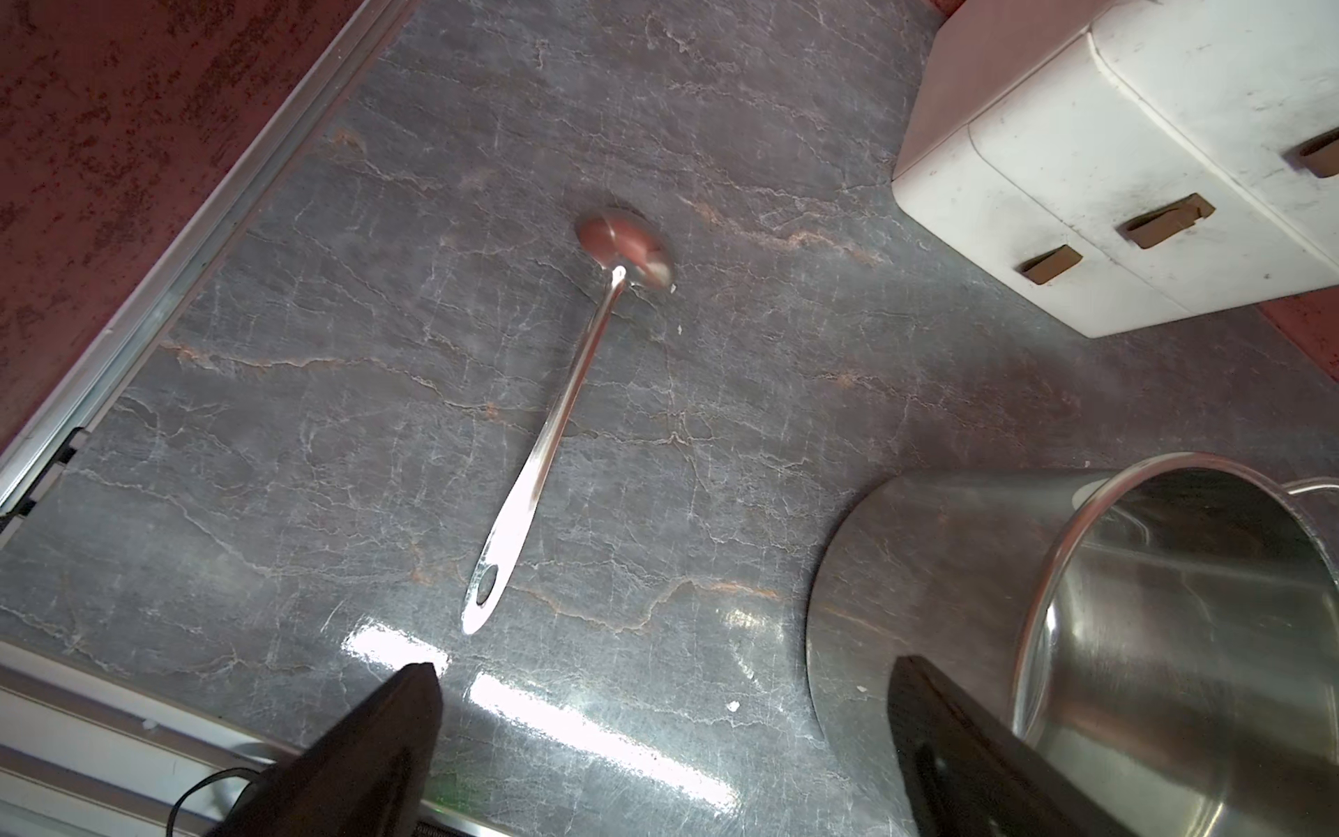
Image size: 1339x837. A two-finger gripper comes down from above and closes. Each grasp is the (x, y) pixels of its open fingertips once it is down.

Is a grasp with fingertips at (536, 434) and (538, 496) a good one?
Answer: No

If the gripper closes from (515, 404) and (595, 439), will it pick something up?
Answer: Yes

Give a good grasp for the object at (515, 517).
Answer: [[501, 469], [559, 492]]

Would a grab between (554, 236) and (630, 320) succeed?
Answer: Yes

